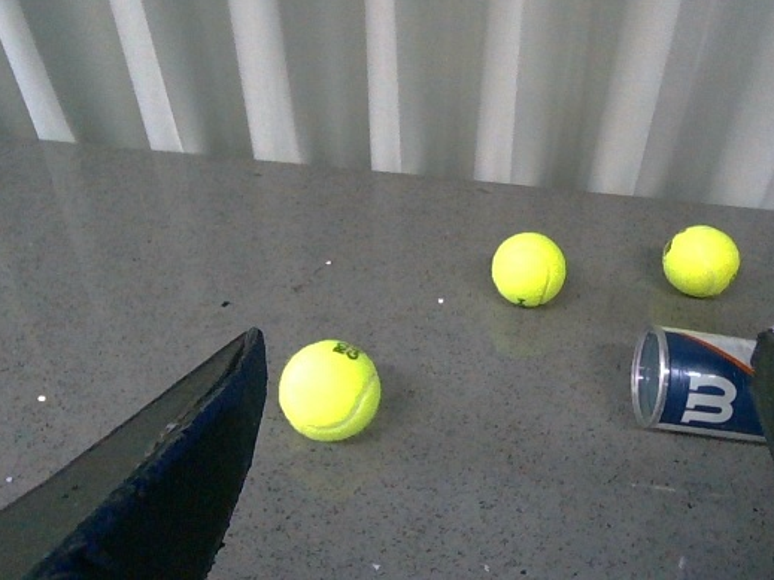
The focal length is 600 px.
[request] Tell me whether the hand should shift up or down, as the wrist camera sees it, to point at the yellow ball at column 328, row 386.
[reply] down
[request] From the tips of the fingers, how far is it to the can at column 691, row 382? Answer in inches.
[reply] about 13.0 inches
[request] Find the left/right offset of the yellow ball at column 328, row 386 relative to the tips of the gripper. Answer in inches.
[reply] left by 3.3 inches
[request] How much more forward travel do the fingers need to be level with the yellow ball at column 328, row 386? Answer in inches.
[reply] about 7.7 inches
